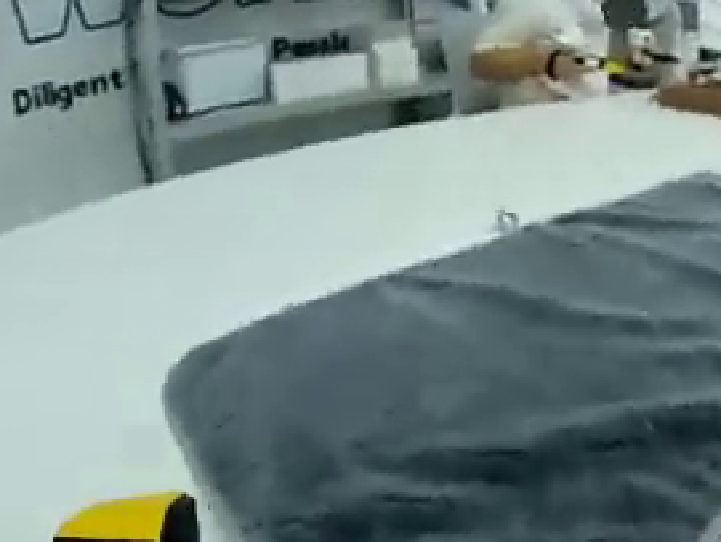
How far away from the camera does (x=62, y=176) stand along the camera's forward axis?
89.42 inches

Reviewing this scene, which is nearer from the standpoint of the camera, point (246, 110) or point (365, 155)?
point (365, 155)

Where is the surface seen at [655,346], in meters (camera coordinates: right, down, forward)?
(0.182, 0.049, 0.316)

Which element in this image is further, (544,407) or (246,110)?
(246,110)

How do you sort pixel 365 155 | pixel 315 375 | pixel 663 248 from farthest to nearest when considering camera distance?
pixel 365 155
pixel 663 248
pixel 315 375

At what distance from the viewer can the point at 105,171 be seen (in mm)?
2377

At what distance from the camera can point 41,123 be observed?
2.152m

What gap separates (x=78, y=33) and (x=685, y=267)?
8.313 feet

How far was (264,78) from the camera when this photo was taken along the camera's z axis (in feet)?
7.573

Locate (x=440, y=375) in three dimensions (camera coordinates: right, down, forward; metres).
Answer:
(0.046, 0.062, 0.327)

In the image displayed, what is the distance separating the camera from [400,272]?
46.8cm

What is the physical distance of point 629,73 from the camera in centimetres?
153.5

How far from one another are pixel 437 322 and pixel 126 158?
94.33 inches

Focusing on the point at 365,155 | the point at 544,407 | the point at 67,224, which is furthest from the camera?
the point at 365,155

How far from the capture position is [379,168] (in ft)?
2.728

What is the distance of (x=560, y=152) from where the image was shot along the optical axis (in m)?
0.845

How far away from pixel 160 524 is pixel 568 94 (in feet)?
5.333

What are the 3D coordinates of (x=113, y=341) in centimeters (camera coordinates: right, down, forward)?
(-20.9, 5.7, 43.6)

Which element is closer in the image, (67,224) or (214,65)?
(67,224)

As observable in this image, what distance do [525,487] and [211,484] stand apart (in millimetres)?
152

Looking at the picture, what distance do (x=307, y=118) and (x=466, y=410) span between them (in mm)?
2659

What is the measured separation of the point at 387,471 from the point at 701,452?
155mm

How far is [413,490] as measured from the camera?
0.246 meters
